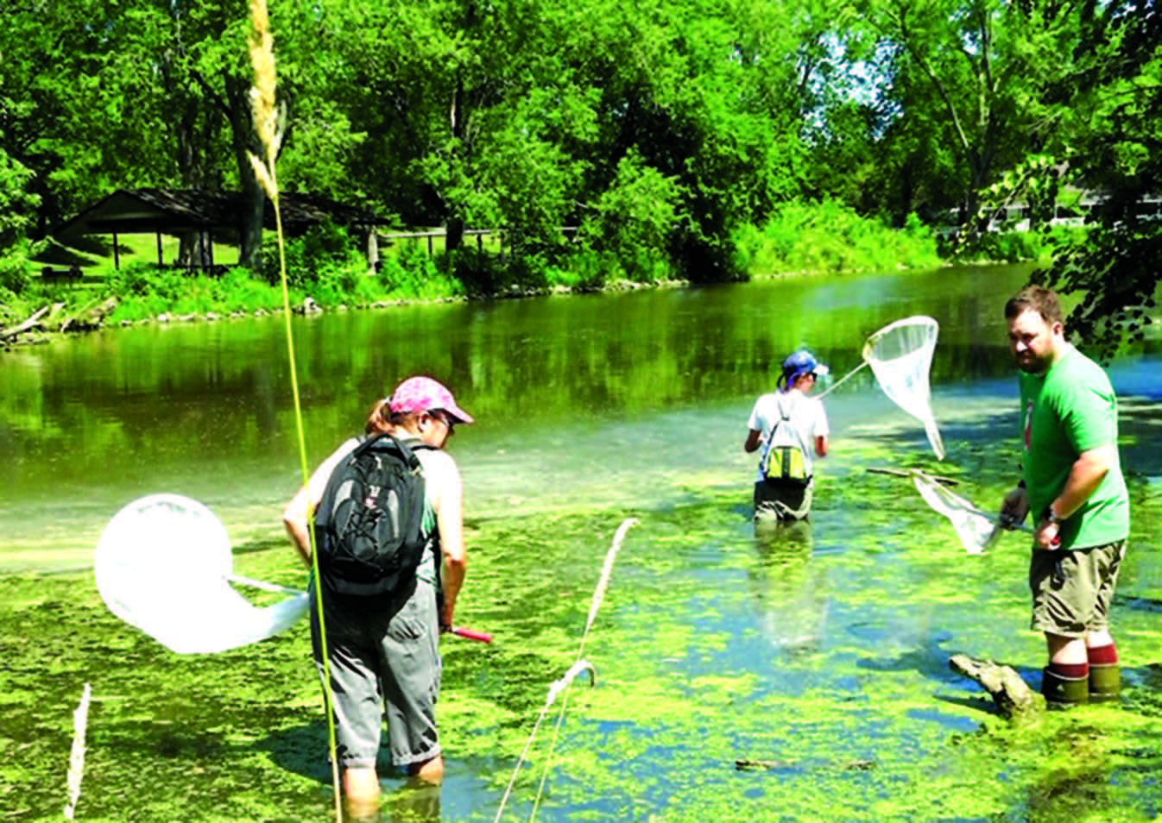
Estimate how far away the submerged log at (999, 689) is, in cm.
615.6
